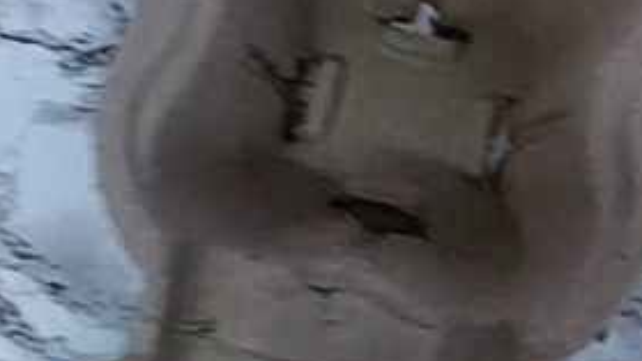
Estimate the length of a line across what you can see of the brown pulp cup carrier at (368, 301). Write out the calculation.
Real size ≈ 8.0 cm
Opposite edges: (126, 245), (572, 349)
Size in the image = √((572 - 126)² + (349 - 245)²) = 458 px
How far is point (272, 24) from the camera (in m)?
0.161
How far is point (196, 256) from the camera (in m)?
0.136
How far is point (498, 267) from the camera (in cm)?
15.8
